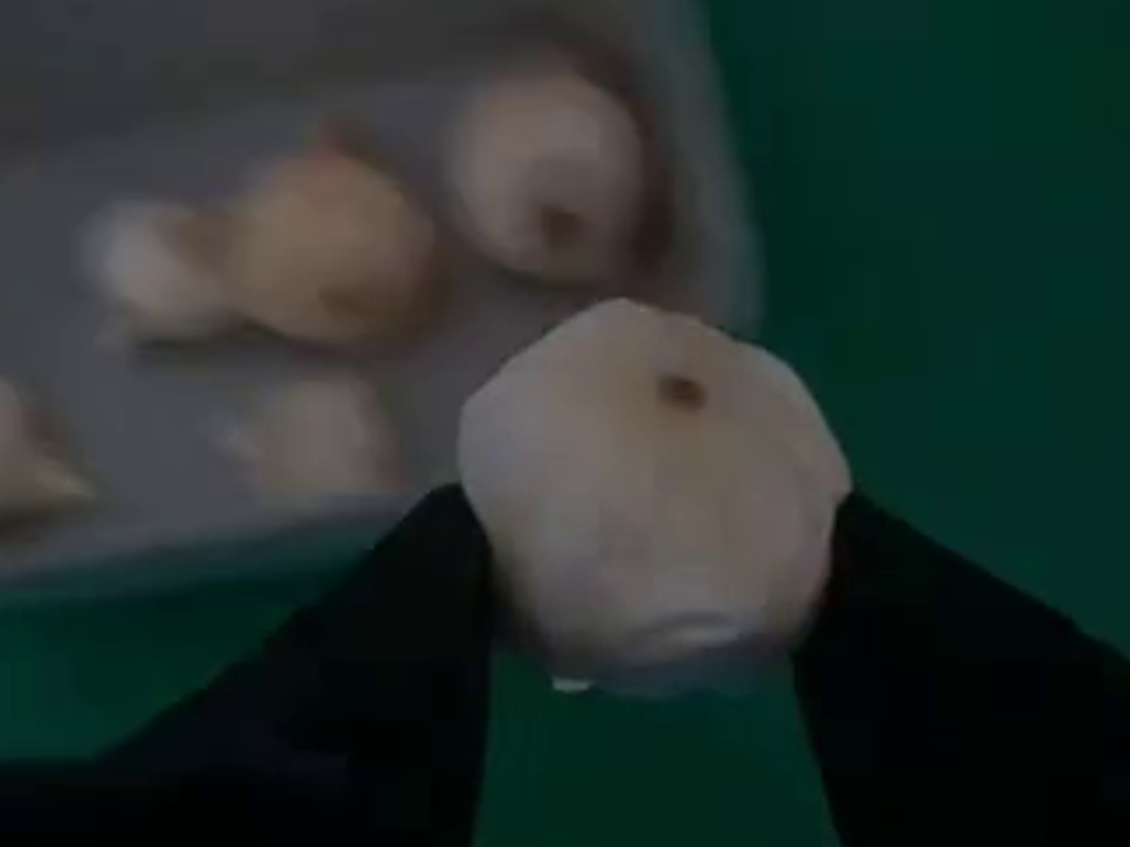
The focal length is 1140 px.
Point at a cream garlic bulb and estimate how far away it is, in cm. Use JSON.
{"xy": [148, 239], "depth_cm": 26.9}
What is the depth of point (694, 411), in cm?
10.5
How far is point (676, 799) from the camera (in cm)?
23.2
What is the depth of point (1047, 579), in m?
0.24
